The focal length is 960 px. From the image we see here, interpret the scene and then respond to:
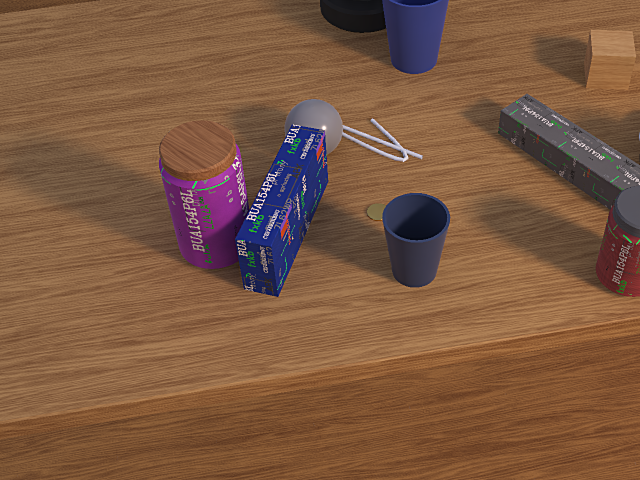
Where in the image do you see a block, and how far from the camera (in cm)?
(609, 59), 114.8 cm

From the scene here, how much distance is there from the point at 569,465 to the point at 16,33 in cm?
110.5

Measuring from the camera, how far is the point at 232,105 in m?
1.198

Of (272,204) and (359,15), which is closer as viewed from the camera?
(272,204)

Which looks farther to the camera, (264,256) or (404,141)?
(404,141)

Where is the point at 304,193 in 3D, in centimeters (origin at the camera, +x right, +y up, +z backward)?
(-1.6, 4.9, -101.1)

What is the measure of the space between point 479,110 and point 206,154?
39.5cm

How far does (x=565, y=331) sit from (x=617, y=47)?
0.399m

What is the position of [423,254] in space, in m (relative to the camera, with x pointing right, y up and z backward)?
(0.102, -0.014, -0.942)

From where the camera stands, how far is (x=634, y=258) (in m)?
0.920

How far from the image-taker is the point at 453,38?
4.148ft

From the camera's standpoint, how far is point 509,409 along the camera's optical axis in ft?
5.529

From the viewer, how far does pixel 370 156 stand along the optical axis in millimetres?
1125

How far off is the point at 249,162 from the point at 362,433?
70.7 cm

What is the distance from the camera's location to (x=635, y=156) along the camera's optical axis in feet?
3.613

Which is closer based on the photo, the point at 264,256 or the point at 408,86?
the point at 264,256

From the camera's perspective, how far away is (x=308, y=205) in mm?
1036

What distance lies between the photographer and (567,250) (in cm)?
101.4
